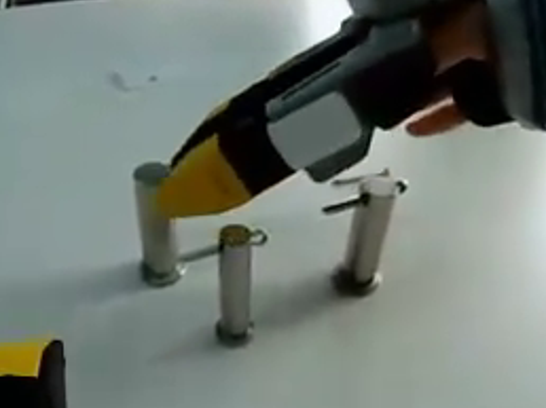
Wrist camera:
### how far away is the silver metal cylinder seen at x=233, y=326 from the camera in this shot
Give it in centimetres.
approximately 20 centimeters

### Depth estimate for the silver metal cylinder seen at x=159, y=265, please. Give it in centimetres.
approximately 22 centimeters

